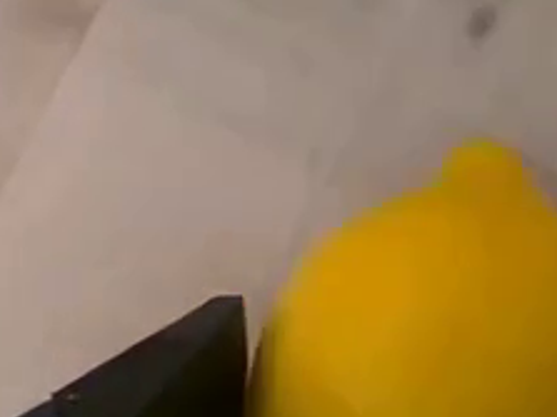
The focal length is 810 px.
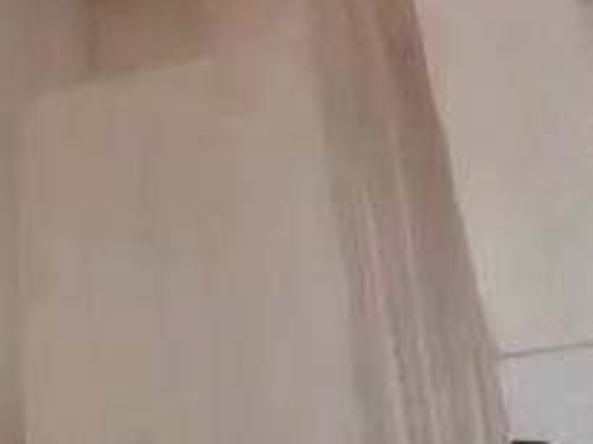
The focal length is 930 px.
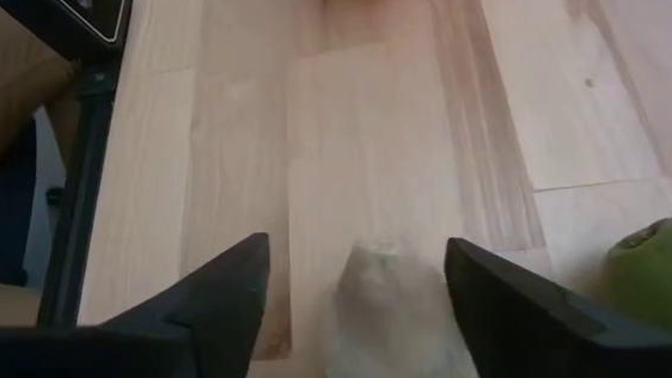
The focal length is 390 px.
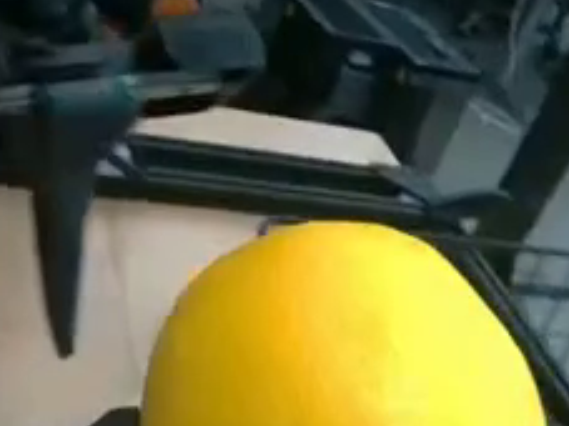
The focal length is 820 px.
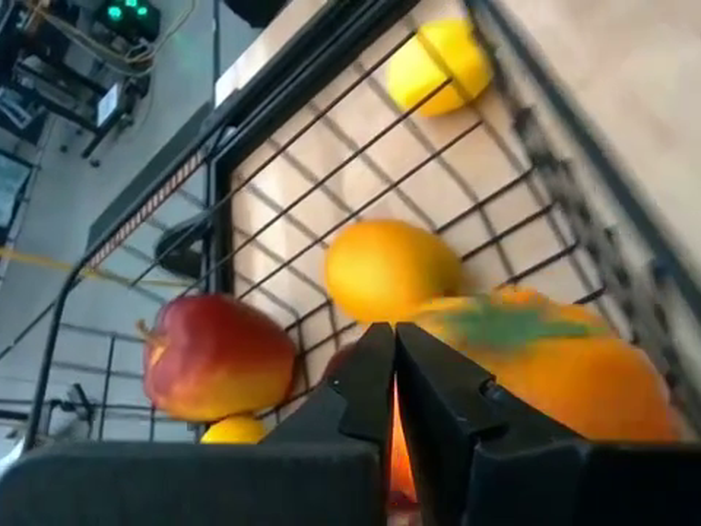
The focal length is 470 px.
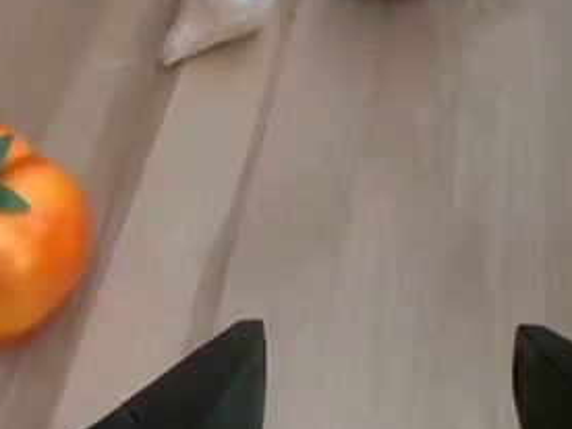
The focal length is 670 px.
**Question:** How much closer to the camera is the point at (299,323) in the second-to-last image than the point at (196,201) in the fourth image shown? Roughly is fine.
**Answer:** 35 cm

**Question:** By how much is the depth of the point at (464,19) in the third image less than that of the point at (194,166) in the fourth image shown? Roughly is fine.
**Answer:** 50 cm

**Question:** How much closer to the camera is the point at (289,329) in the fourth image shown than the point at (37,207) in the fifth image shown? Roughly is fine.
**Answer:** 437 cm

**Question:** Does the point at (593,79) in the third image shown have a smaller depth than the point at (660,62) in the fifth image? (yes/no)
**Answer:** yes

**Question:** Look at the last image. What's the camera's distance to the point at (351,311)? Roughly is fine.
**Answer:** 28 cm

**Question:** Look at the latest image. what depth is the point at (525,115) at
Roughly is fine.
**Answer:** 35 cm

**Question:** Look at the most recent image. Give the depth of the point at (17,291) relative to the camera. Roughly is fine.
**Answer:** 22 cm

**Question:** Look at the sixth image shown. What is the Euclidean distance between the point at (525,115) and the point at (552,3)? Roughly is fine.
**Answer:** 10 cm

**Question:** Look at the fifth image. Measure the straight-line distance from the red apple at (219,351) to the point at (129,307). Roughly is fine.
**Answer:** 250 cm

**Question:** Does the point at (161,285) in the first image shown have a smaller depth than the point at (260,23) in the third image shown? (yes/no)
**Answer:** yes

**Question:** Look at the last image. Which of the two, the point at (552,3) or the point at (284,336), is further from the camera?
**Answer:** the point at (552,3)

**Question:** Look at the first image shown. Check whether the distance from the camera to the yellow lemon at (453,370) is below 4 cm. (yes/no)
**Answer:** no

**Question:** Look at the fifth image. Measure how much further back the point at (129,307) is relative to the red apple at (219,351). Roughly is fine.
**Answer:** 224 cm

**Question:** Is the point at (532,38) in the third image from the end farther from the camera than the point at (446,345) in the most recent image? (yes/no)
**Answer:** yes

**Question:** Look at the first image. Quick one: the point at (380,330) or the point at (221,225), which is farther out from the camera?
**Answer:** the point at (221,225)

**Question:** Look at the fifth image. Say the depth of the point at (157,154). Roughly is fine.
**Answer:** 289 cm

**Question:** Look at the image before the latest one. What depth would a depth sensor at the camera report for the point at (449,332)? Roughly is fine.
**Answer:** 12 cm

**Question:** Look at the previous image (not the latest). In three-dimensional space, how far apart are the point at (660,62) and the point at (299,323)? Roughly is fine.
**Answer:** 23 cm

